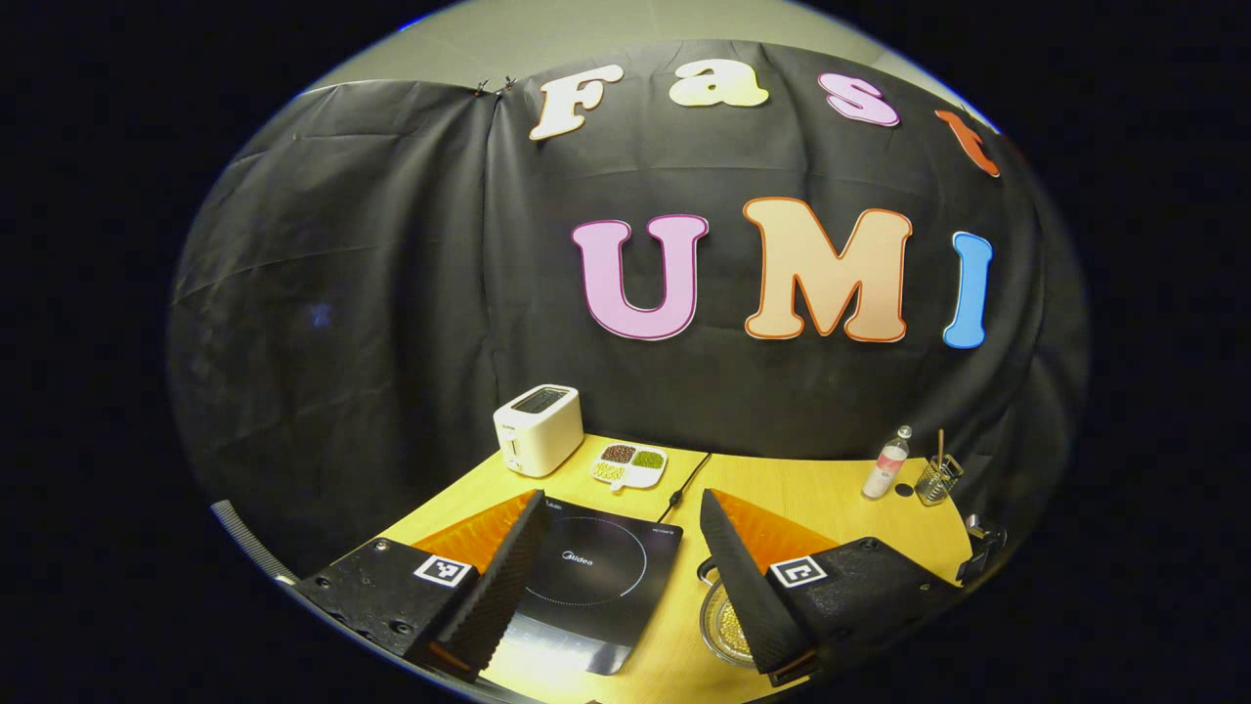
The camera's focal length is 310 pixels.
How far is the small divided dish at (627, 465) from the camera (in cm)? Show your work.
Physical size ~ 16.1 cm
Opposite edges: (590, 466), (665, 466)
Apparent size = 665 - 590 = 75 px
Distance from the camera = focal length * physical size / apparent size = 310 * 16.1 / 75 = 66.5 cm
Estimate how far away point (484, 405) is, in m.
0.813
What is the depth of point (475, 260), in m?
0.741
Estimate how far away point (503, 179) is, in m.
0.678
